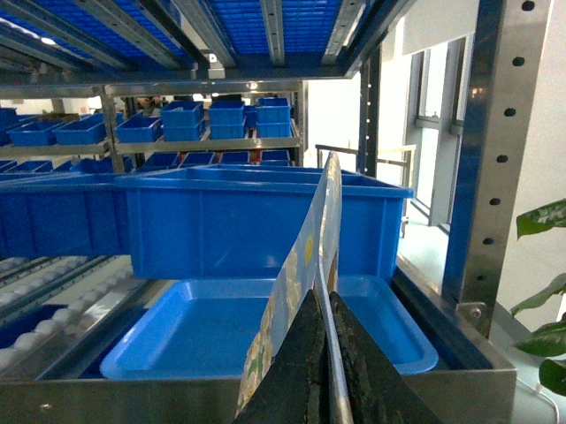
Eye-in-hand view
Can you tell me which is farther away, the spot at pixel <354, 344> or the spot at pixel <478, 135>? the spot at pixel <478, 135>
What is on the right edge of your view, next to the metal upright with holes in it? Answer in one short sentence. Green plant leaves are next to the metal upright.
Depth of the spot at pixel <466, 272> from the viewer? 43.2 centimeters
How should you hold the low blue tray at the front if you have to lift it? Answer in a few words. By its rim, keeping it level
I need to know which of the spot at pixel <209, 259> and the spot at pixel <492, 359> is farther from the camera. the spot at pixel <209, 259>
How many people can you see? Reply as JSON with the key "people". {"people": 0}
